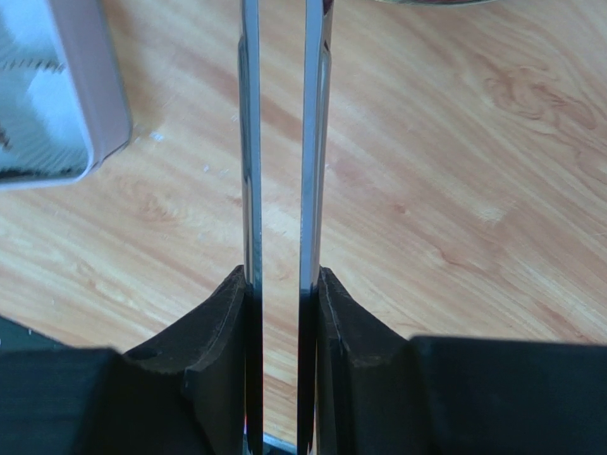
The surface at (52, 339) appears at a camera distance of 0.341 metres.
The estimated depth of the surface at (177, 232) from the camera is 0.299 metres.
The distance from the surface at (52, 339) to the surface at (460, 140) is 0.365 metres.
